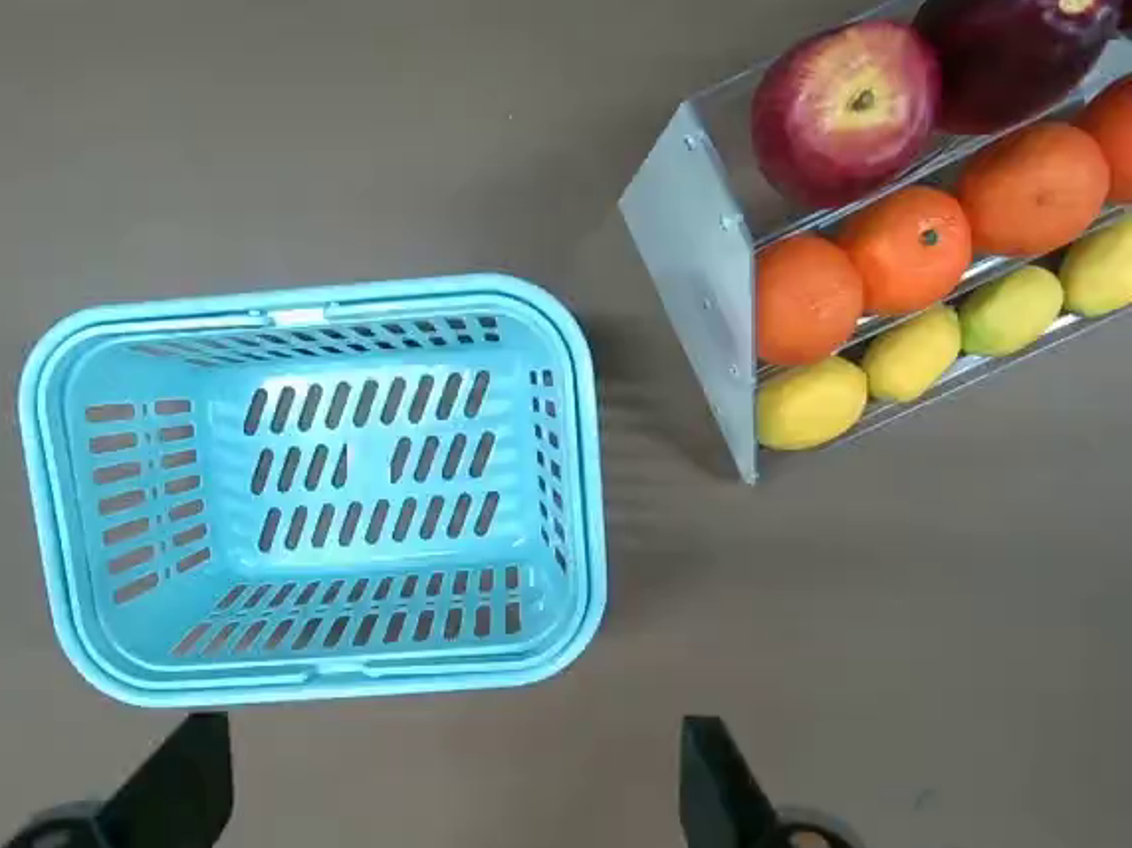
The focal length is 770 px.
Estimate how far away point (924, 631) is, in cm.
61.9
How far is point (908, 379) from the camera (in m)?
0.545
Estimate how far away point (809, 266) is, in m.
0.426
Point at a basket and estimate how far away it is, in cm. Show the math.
Pixel: (308, 676)
Edges: (35, 517), (600, 472)
Size in the image = sqrt((600 - 35)^2 + (517 - 472)^2) = 567 px
Actual size ≈ 32.3 cm
Depth = focal length * actual size / size in the image = 770 * 32.3 / 567 = 43.9 cm
